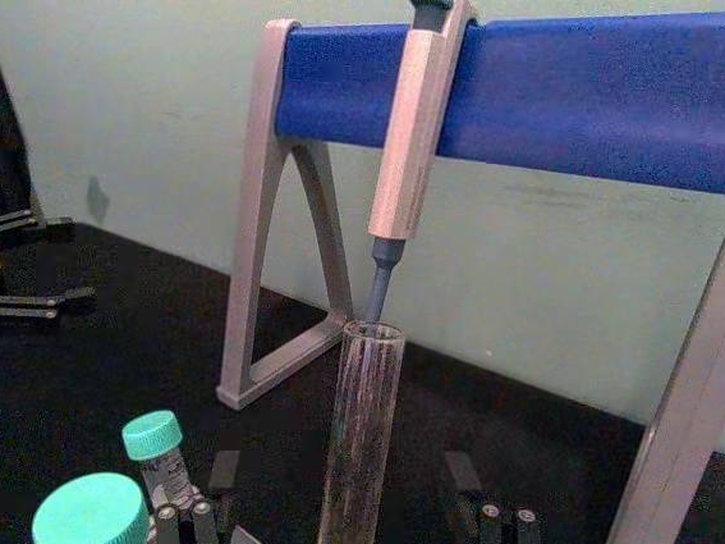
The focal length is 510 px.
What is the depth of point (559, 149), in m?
0.234
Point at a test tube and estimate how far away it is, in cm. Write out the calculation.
Location: (371, 344)
Endpoints: (329, 443), (387, 451)
Size in pixels = √((387 − 329)² + (451 − 443)²) = 59 px
True size ≈ 1.7 cm
Depth = focal length × true size / size in pixels = 510 × 1.7 / 59 = 14.7 cm
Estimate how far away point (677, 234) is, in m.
0.321
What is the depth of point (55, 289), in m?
0.597
